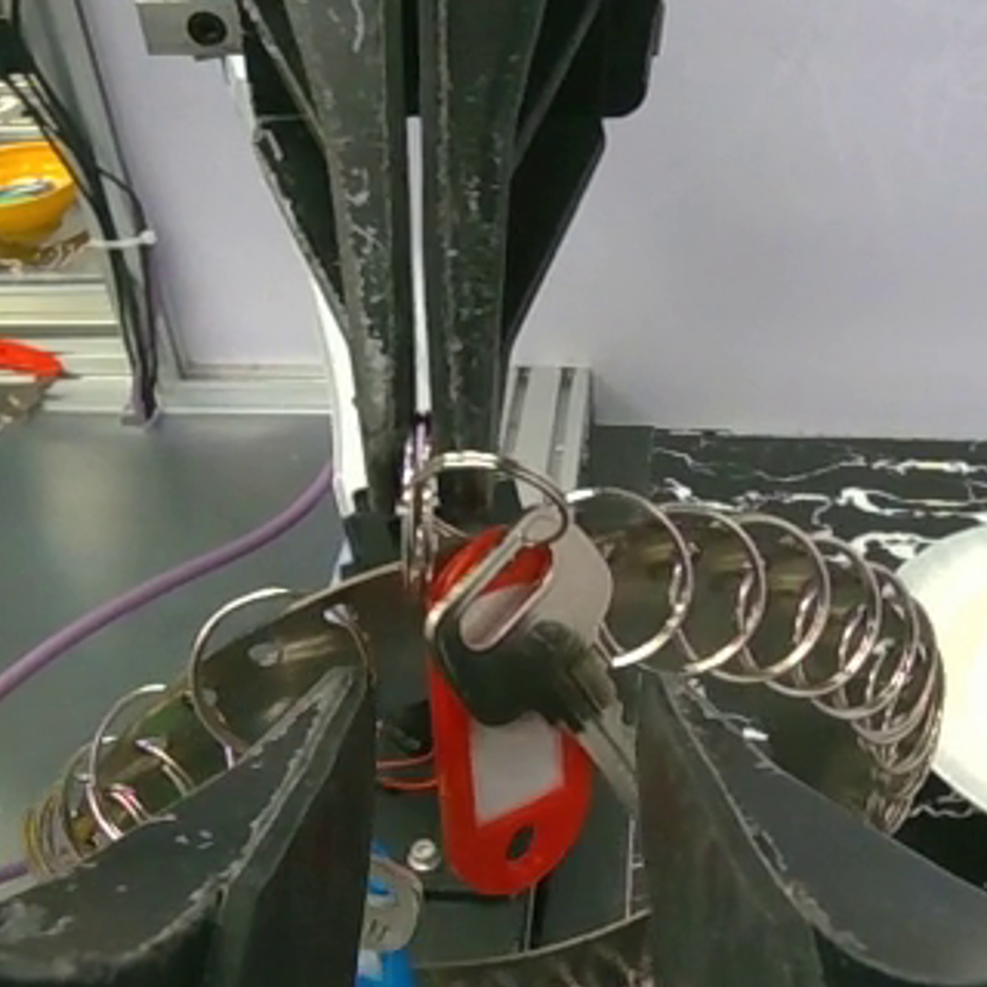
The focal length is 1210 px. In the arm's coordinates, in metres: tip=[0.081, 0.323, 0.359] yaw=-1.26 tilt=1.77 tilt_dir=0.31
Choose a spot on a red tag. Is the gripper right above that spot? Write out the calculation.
Red tag: pixel (516, 778)
Going straight down, the gripper lands at: (503, 694)
Gap right in the picture ≈ 0.001 m
Gap up in the picture ≈ -0.008 m
Picture right, in the arm's axes = (cos(yaw), sin(yaw)) = (cos(-1.26), sin(-1.26)) = (0.306, -0.952)
Picture up, in the arm's axes = (-sin(yaw), cos(yaw)) = (0.952, 0.306)
Move = gap right * picture right + gap up * picture up = 0.001 * (0.306, -0.952) + (-0.008) * (0.952, 0.306) = (-0.007, -0.003) m
New position = tip + move = (0.081, 0.323) + (-0.007, -0.003) = (0.074, 0.320) m
Distance to move = sqrt((-0.007)^2 + (-0.003)^2) = 0.008 m
Lined up (within 0.02 m)? 0.008 < 0.02, so yes
